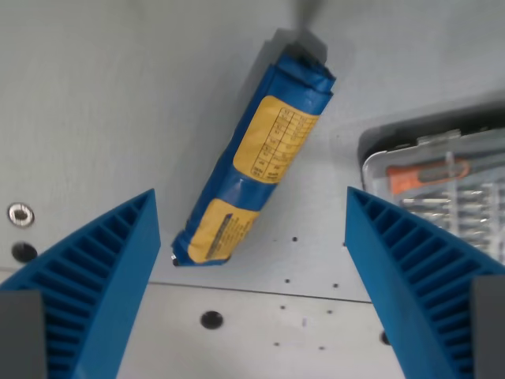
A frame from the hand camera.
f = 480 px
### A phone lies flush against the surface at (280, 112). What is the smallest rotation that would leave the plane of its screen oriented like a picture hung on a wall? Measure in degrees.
69 deg.

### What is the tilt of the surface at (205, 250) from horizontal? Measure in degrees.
5 deg.

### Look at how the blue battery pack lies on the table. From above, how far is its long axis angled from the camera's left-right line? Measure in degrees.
61 deg.

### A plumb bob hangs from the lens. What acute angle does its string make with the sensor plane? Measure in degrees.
64 deg.

